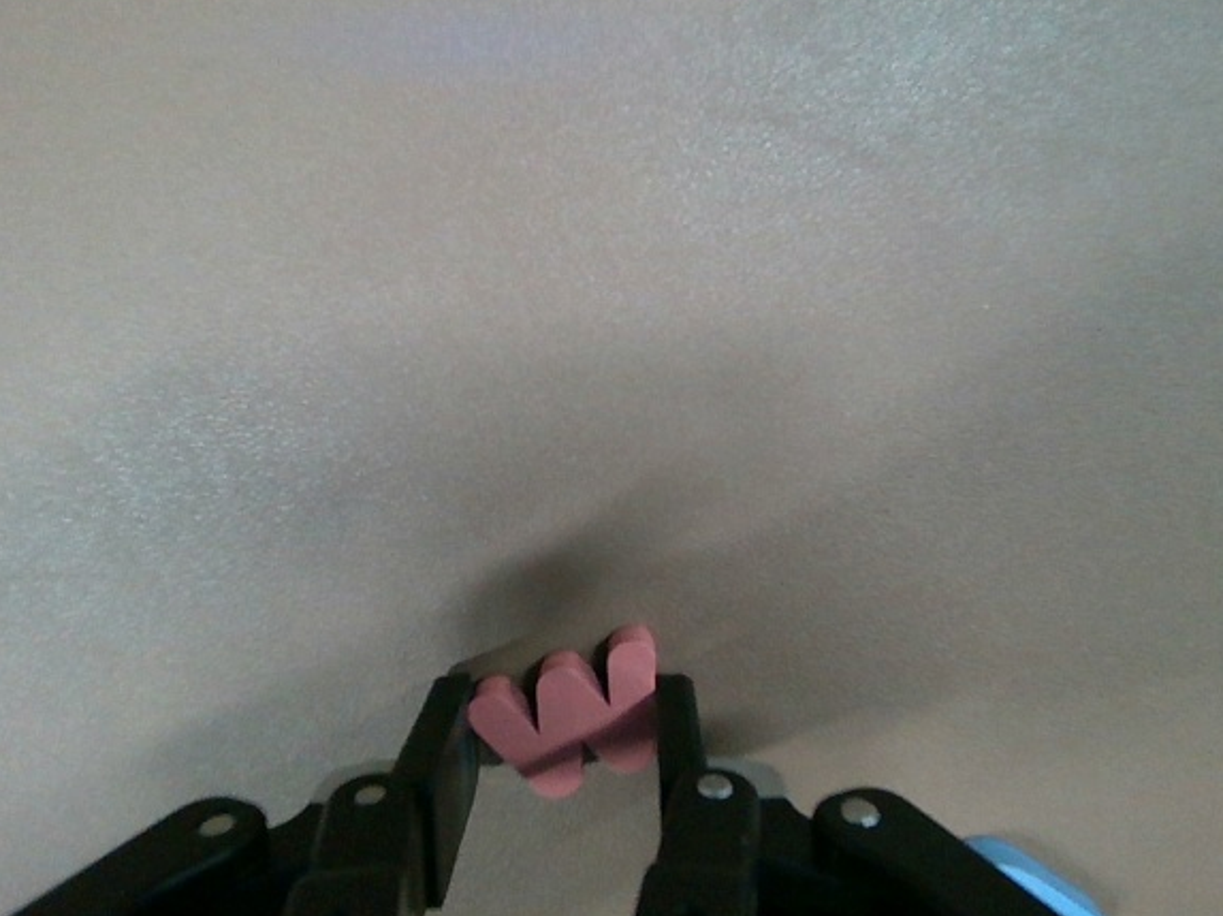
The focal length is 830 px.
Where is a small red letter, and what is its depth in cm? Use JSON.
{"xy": [568, 724], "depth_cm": 14.9}
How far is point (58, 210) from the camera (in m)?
0.147
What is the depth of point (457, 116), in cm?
14.1
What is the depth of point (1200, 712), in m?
0.153
